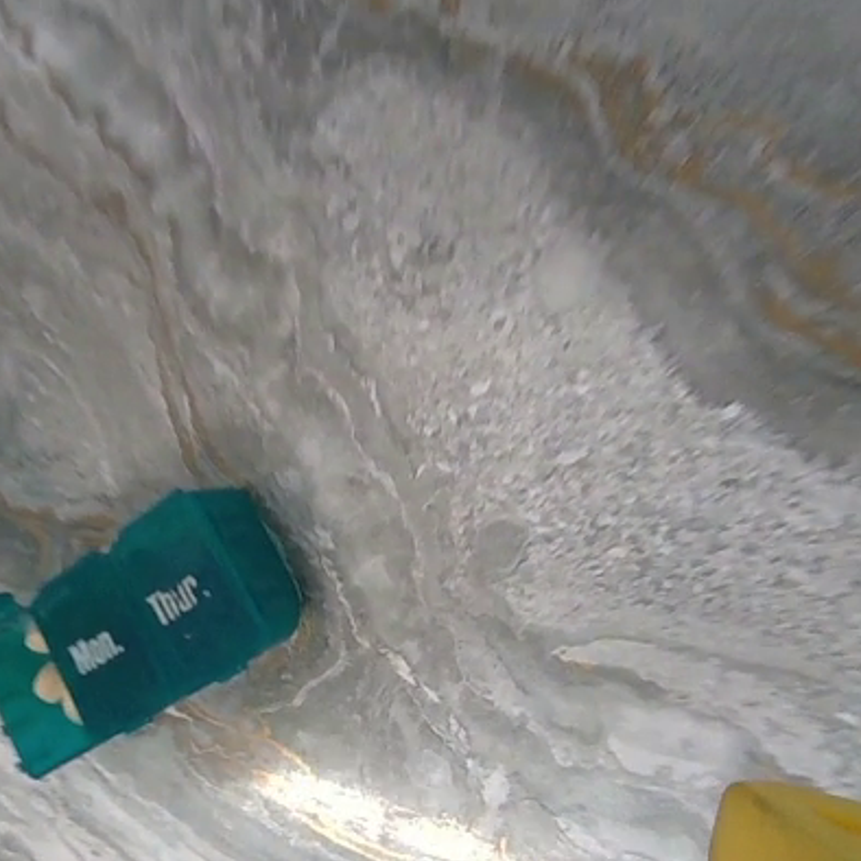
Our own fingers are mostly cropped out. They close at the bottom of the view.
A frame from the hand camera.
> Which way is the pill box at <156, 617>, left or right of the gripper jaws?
Left.
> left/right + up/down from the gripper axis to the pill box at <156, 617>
Left 3.7 cm, then down 3.0 cm.
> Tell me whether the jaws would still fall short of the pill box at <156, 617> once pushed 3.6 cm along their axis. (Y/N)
Y.
